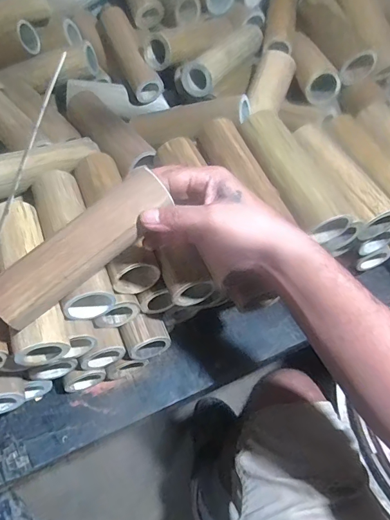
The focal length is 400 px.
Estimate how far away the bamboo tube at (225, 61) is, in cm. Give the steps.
Opposite edges: (182, 88), (263, 35)
Actual size ≈ 15.3 cm
Size in pixels = √((263 - 182)² + (88 - 35)²) = 97 px
Depth = focal length · actual size / size in pixels = 400 · 15.3 / 97 = 63.1 cm
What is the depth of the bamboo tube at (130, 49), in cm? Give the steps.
Opposite edges: (104, 7), (154, 100)
Actual size ≈ 17.2 cm
Size in pixels = √((154 - 104)² + (100 - 7)²) = 106 px
Depth = focal length · actual size / size in pixels = 400 · 17.2 / 106 = 64.9 cm
